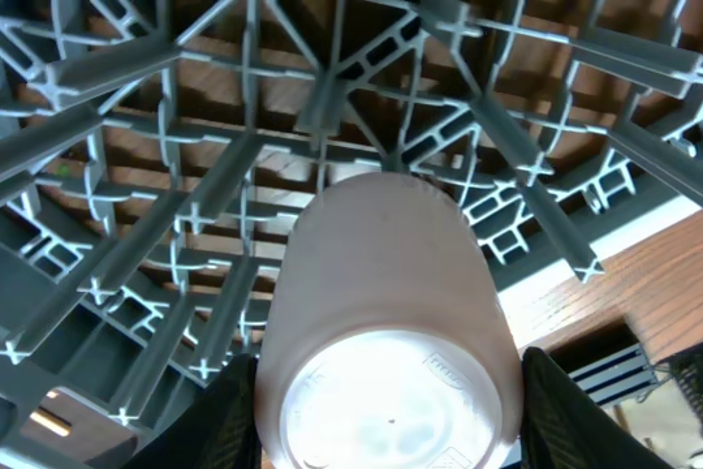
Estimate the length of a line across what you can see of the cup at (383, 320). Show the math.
Real size ≈ 4.8 cm
Edge pixels: (270, 320), (505, 320)
Size in pixels = 505 − 270 = 235 px
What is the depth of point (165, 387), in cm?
27.9
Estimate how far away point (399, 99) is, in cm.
21.0
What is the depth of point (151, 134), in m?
0.19
